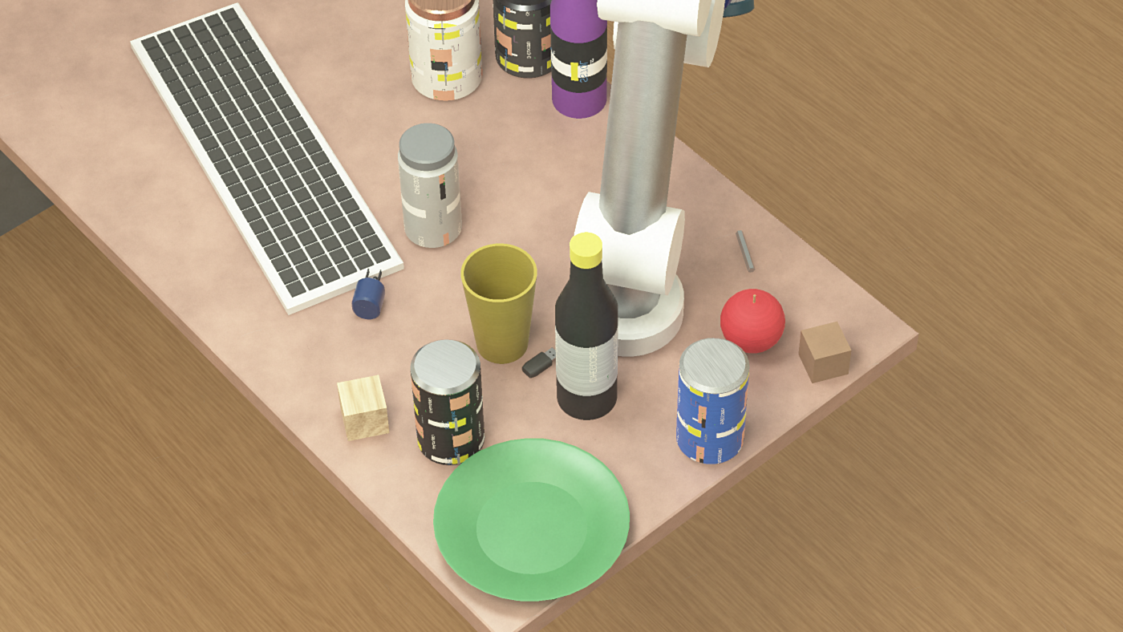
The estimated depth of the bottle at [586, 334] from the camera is 2.33m.
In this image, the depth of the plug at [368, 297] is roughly 2.50m.
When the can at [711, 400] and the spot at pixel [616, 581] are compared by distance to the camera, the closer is the can at [711, 400].
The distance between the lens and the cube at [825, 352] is 2.44m.
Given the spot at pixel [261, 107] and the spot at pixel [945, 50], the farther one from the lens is the spot at pixel [945, 50].
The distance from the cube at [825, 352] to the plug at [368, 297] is 0.46m.
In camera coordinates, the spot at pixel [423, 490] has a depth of 2.39m.
